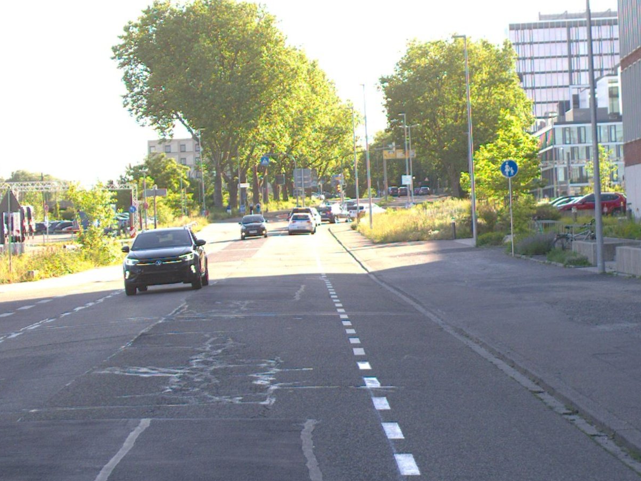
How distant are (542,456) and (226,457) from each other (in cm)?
200

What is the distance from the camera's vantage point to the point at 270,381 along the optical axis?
17.0m

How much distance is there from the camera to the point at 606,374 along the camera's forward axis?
54.0ft

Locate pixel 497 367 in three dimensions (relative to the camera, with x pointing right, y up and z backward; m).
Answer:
(1.76, -1.25, -18.32)

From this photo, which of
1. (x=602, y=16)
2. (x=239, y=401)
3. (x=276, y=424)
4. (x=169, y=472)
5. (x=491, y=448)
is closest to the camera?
(x=169, y=472)

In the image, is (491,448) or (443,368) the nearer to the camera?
(491,448)

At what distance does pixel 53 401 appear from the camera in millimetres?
15694

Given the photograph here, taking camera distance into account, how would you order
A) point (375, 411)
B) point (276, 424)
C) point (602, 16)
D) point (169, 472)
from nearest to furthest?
point (169, 472) < point (276, 424) < point (375, 411) < point (602, 16)

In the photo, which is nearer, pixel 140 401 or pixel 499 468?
pixel 499 468

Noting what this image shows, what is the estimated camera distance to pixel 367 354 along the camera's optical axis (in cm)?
2018

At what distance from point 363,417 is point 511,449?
2.11m

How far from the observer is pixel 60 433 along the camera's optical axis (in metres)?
12.9

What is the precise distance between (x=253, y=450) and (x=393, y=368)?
659cm

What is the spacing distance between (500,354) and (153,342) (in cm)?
537

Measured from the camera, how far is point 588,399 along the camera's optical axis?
14.8 meters

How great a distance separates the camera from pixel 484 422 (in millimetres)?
13516

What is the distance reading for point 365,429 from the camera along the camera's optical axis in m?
13.0

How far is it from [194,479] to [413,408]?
4297mm

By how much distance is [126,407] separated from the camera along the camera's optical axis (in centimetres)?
1493

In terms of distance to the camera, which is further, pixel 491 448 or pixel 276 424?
pixel 276 424

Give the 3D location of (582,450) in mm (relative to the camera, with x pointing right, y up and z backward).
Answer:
(1709, -1358, -11943)

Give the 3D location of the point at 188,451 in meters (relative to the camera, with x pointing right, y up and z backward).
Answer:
(-0.84, -1.33, -11.65)

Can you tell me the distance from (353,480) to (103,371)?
8.49 metres
